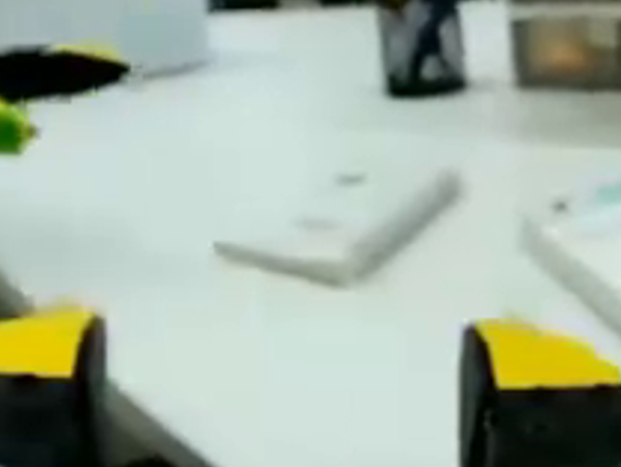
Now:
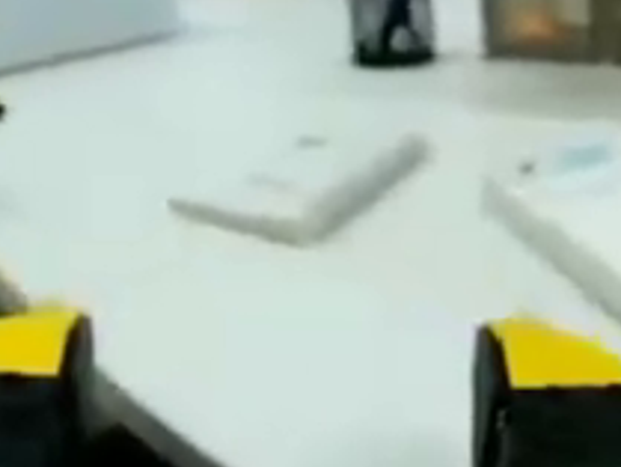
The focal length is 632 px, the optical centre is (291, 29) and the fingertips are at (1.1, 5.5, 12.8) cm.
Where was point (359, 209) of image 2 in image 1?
[398, 248]
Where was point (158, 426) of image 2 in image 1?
[201, 463]
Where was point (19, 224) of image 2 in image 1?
[63, 262]
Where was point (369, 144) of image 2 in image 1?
[406, 180]
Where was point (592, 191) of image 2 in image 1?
out of view
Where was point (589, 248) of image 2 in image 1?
out of view
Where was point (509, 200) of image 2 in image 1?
[545, 241]
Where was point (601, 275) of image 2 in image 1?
out of view
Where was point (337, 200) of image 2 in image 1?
[376, 240]
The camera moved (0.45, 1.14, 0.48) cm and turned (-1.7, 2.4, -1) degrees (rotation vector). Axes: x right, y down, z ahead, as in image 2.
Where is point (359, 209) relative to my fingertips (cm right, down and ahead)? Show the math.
In image 1: (398, 248)
Lens distortion: too large to triangulate
Estimated depth ~ 27.2 cm
Right of the camera ~ 3.1 cm
Down from the camera ~ 8.0 cm
Offset = (right, down, depth) - fingertips = (3.1, 8.0, 27.2) - (1.1, 5.5, 12.8) = (2.0, 2.5, 14.4) cm
Would closing now pinch that exact spot? no
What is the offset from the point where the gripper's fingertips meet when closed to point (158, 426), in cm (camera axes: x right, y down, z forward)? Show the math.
In image 1: (201, 463)
Lens distortion: too large to triangulate
Estimated depth ~ 14.8 cm
Right of the camera ~ -3.7 cm
Down from the camera ~ 11.0 cm
Offset = (right, down, depth) - fingertips = (-3.7, 11.0, 14.8) - (1.1, 5.5, 12.8) = (-4.8, 5.5, 2.0) cm
Would closing now pinch that exact spot? no
